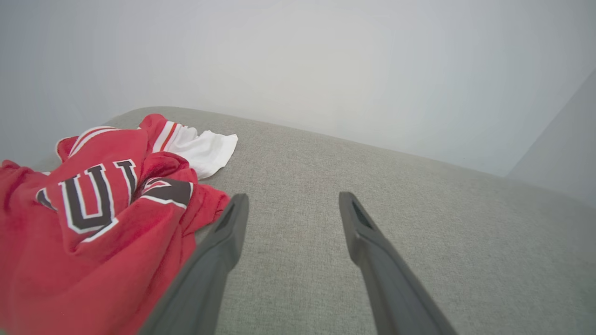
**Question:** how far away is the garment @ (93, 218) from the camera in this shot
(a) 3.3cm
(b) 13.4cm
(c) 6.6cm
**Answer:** b

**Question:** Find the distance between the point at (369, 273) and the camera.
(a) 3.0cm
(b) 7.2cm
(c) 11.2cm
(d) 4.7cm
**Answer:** b

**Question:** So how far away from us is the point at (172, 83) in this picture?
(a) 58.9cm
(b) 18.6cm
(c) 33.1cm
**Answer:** a

